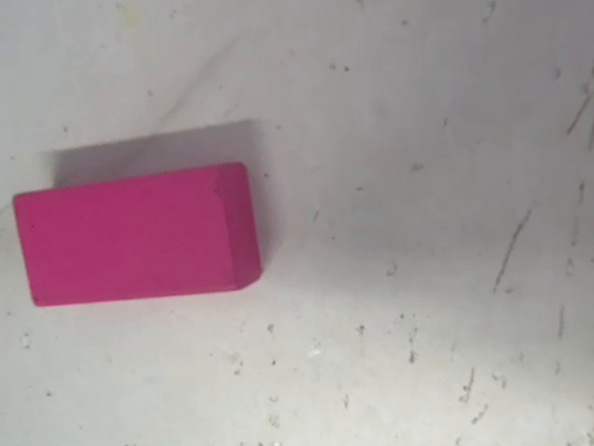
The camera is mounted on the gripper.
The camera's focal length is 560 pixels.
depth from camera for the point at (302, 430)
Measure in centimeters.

15.1

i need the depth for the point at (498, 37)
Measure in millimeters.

125

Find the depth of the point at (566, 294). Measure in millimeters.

125

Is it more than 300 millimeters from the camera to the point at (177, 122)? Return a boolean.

false

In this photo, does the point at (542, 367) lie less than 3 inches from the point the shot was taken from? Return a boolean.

false

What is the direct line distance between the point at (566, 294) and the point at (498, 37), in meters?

0.057

